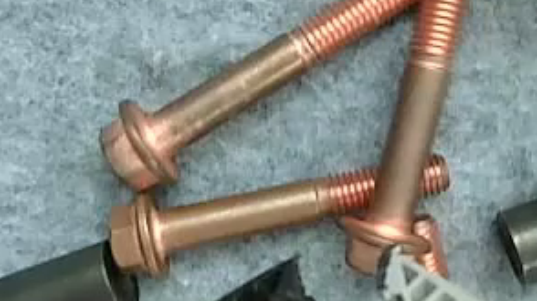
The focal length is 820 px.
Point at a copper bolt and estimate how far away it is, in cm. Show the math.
Position in the image: (139, 143)
Endpoints: (108, 161), (389, 21)
Span in the image = sqrt((389 - 108)^2 + (161 - 21)^2) = 314 px
True span: about 6.6 cm
Depth = focal length * true span / span in the image = 820 * 6.6 / 314 = 17.2 cm
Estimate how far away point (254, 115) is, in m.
0.183
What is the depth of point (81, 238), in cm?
18.8
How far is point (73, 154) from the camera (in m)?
0.183
